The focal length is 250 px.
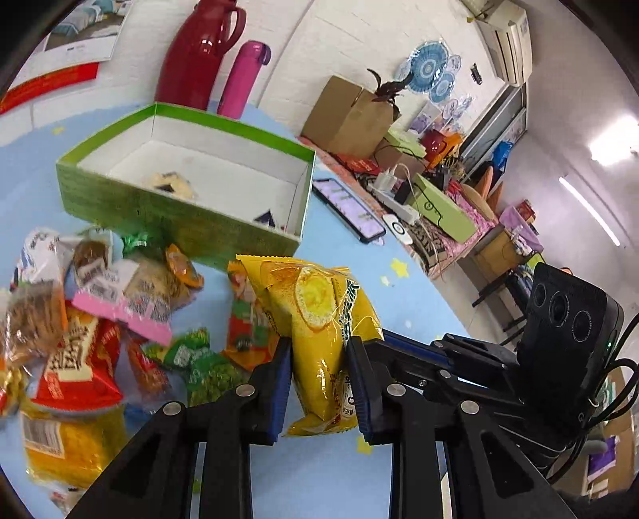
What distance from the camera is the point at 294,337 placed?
11.3 cm

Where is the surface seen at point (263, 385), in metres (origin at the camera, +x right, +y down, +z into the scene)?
(-0.021, 0.038, 0.082)

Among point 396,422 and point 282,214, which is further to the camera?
point 282,214

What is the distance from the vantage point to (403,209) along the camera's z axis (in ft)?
2.152

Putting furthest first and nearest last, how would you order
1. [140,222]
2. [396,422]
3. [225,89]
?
[225,89] > [140,222] > [396,422]

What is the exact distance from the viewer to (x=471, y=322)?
1.633 metres

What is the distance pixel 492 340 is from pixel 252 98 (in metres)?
2.235

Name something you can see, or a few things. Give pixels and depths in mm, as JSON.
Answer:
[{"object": "yellow snack packet", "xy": [319, 339], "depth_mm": 114}, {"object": "green box", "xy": [179, 215], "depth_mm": 168}]

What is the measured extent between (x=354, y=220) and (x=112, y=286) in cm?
32.4

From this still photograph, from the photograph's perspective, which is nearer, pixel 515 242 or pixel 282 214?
pixel 282 214

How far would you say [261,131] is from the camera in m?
0.294

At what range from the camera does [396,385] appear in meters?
0.078

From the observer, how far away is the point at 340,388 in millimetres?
112

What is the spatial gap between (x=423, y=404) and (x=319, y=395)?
53 mm

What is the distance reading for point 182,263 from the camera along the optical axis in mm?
183

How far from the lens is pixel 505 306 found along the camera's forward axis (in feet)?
6.658

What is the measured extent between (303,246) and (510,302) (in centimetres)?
262.0

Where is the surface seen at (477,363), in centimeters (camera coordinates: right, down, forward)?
(10.6, 5.6, 13.6)
